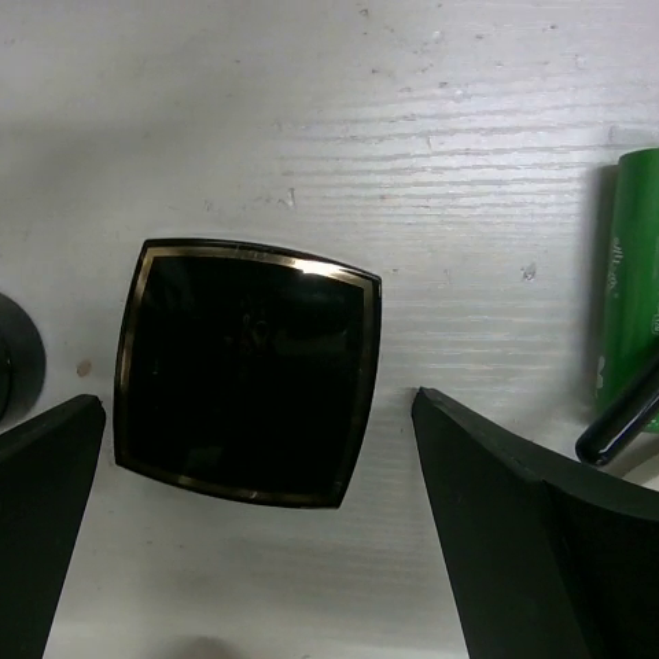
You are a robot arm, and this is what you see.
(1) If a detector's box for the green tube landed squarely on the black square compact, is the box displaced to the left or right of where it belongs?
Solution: left
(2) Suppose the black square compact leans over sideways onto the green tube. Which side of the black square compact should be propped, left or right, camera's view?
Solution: right
